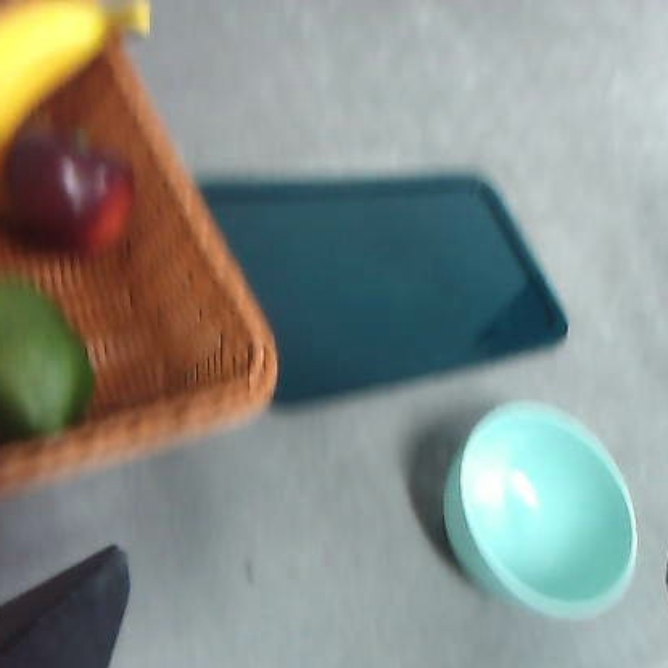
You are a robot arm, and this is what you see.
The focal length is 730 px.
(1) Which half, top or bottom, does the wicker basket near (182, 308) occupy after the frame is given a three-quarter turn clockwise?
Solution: bottom
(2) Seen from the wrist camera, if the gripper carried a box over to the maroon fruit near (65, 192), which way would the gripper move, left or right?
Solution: left
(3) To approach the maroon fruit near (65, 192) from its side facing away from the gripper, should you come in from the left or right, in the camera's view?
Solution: left
